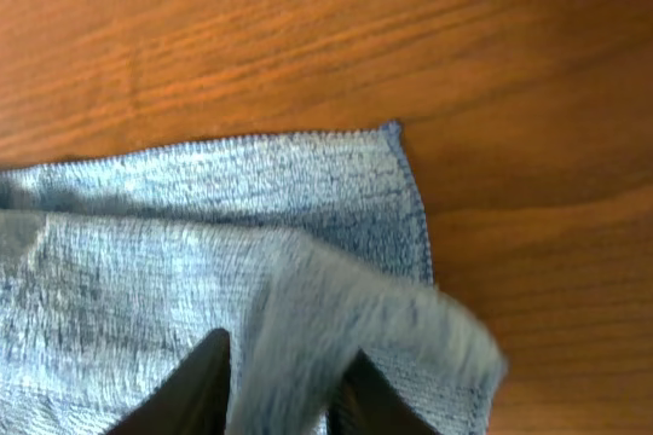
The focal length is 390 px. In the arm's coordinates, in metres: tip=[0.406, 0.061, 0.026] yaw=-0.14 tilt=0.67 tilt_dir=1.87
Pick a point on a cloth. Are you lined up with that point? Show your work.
Cloth: at (75, 265)
Where the gripper would land if it went straight down: (276, 359)
Error right in the picture ≈ -0.086 m
Error up in the picture ≈ 0.024 m
Picture right, in the arm's axes = (cos(yaw), sin(yaw)) = (cos(-0.14), sin(-0.14)) = (0.990, -0.140)
Picture up, in the arm's axes = (-sin(yaw), cos(yaw)) = (0.140, 0.990)
Move = error right * picture right + error up * picture up = -0.086 * (0.990, -0.140) + 0.024 * (0.140, 0.990) = (-0.082, 0.036) m
Goal = tip + move = (0.406, 0.061) + (-0.082, 0.036) = (0.324, 0.097) m
Distance to move = sqrt((-0.082)^2 + 0.036^2) = 0.090 m
Lined up (within 0.02 m)? 0.090 >= 0.02, so no
